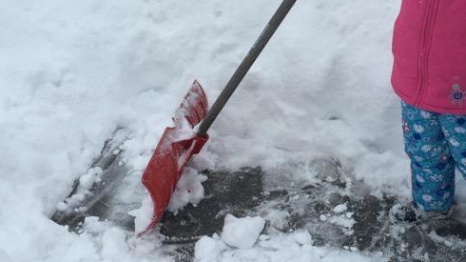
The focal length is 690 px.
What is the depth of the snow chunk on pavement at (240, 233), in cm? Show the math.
Opposite edges: (221, 231), (262, 231)
True size ~ 19.4 cm
Size in the image = 262 - 221 = 41 px
Distance from the camera = focal length * true size / size in the image = 690 * 19.4 / 41 = 326.5 cm
